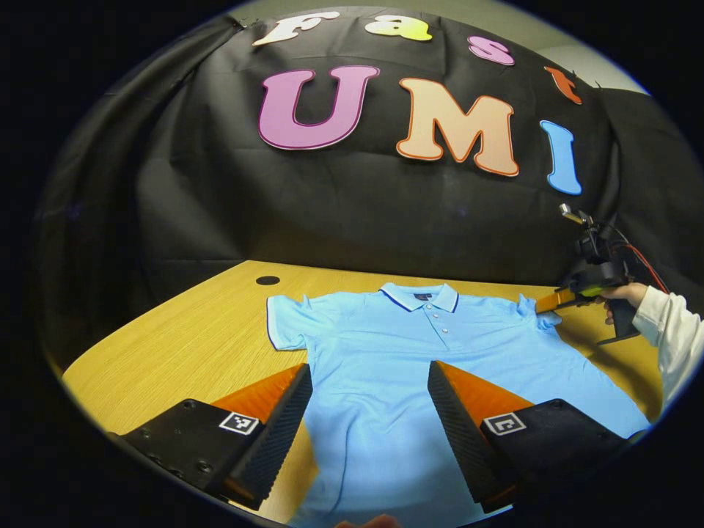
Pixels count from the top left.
pixel (517,372) or pixel (348,112) farther away: Pixel (348,112)
farther of pixel (406,207) and pixel (321,324): Pixel (406,207)
sensor-to-pixel (427,116) distance: 466 millimeters
pixel (283,279) distance from viewpoint: 518 millimeters
pixel (386,272) depth value: 613 millimeters
Distance (pixel (427,116), pixel (386,272)): 488 millimeters
3D dist pixel (348,112) to pixel (406,207): 321 millimeters
point-to-point distance pixel (517,372)–pixel (283,279): 490 millimeters
